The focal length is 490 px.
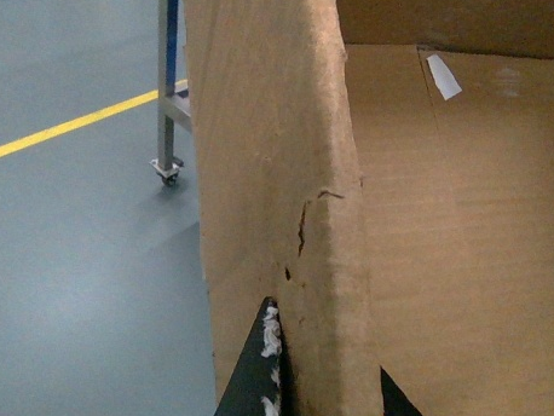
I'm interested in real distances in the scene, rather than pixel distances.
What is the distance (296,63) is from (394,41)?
25.8 cm

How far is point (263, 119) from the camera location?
0.10 meters

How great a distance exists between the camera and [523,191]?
12.36 inches

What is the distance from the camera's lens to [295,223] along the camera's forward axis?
0.08m

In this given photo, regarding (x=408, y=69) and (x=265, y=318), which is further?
(x=408, y=69)

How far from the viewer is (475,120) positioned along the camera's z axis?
1.050 feet

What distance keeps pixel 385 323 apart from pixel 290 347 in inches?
7.41

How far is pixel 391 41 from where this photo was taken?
31.3 centimetres

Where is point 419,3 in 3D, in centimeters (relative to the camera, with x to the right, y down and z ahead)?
(8.0, -11.7, 28.1)

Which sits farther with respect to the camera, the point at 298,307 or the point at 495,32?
the point at 495,32

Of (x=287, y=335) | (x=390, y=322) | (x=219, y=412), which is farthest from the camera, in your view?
(x=390, y=322)

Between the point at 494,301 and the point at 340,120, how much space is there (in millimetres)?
247

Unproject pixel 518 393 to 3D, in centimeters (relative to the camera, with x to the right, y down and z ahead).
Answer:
(12.9, 10.0, 26.9)

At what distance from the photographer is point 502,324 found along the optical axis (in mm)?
277

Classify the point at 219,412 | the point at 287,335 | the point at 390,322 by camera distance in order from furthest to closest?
the point at 390,322 → the point at 287,335 → the point at 219,412

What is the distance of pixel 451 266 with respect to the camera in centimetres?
28.0

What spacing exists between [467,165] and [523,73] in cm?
9.2

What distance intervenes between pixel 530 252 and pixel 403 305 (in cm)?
9.3

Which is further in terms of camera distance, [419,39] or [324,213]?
[419,39]

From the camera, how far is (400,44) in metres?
0.32

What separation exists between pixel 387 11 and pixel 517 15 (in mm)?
84

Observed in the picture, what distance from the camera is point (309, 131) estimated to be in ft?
0.24

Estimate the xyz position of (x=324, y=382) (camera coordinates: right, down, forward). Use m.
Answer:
(0.007, 0.025, 0.070)
